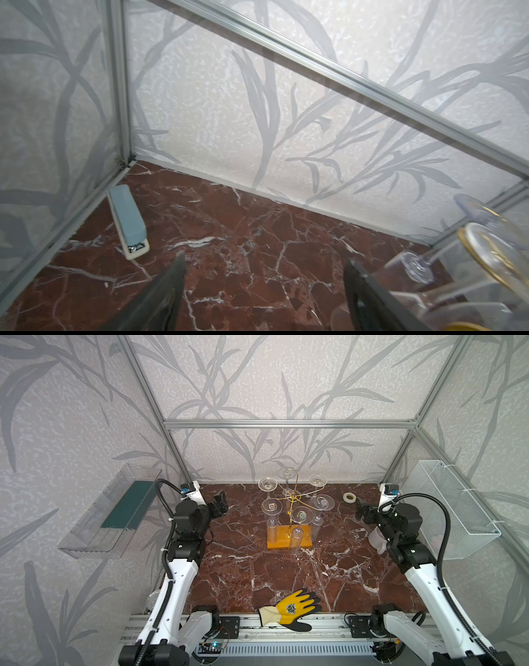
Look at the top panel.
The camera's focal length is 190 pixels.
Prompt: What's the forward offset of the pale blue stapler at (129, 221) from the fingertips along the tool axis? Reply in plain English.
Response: Only counting the approach direction, the pale blue stapler at (129, 221) is forward of the fingertip plane by 20.1 centimeters.

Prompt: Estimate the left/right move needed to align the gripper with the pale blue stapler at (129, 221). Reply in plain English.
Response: The arm's lateral step to align the jaws with the pale blue stapler at (129, 221) is 24.3 centimeters left.

